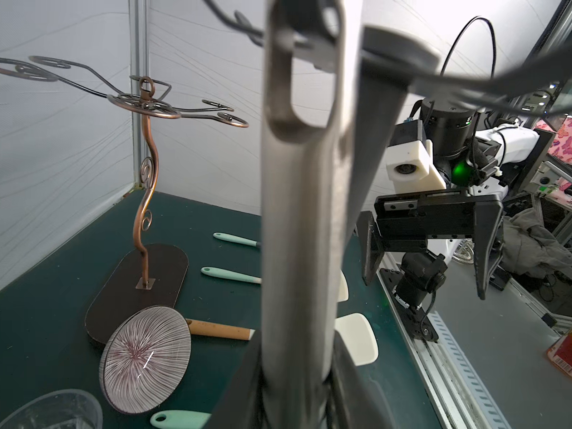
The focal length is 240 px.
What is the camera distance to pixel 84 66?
1.529ft

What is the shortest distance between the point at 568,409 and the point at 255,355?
2.484 ft

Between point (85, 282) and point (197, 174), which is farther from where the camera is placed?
point (197, 174)

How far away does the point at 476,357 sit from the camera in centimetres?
51.2

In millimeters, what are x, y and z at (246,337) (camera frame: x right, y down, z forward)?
(-65, 193, 414)

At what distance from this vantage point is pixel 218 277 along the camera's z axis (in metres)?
0.521

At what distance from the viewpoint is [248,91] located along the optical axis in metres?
0.649

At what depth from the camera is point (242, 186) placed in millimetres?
769

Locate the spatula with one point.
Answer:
(297, 240)

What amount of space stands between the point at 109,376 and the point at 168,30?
26.44 inches

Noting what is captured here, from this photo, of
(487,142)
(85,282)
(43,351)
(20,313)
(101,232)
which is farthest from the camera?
(101,232)

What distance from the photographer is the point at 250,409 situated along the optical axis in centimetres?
6.2

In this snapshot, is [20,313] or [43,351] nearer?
[43,351]

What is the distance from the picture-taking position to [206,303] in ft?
1.521

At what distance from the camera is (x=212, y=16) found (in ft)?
1.889

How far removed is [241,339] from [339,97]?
436mm

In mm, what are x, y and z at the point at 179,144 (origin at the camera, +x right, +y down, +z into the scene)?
(-310, -191, 707)

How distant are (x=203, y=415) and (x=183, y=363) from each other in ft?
0.216
